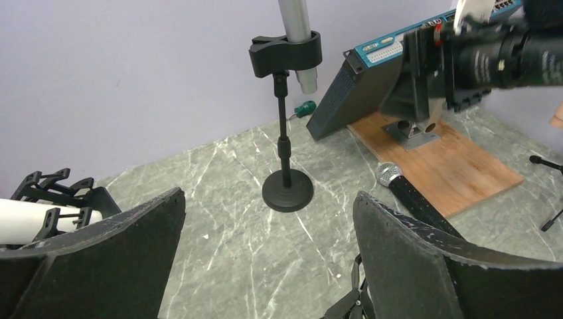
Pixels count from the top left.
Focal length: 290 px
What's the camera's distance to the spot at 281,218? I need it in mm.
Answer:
575
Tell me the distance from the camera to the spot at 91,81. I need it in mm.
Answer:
552
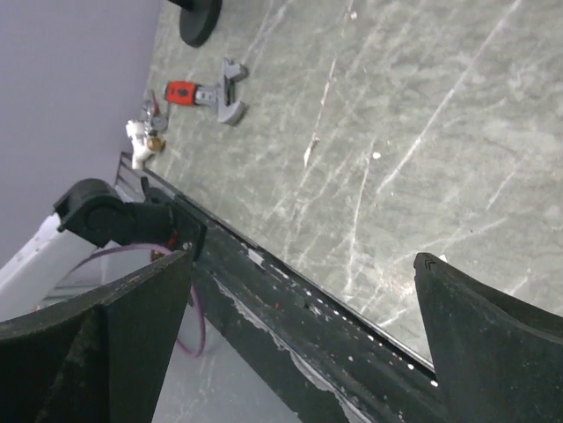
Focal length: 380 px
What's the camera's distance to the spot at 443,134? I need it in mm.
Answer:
277
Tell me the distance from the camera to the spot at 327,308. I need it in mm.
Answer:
353
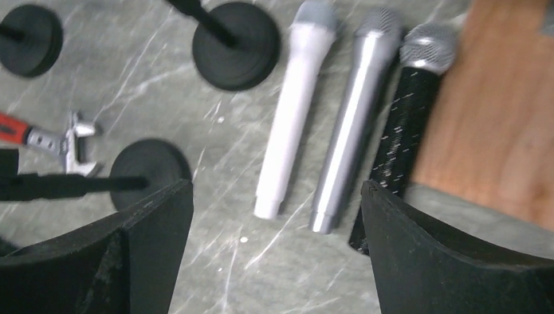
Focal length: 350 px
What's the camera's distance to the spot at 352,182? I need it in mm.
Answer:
367
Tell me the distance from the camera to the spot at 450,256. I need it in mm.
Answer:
67
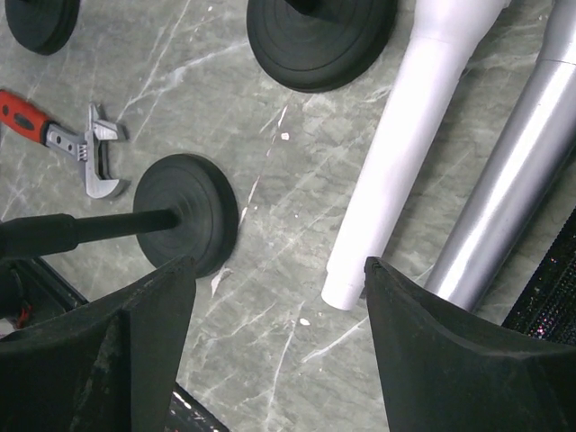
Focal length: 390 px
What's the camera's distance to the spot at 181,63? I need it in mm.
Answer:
338
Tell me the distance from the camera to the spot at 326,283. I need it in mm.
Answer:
263
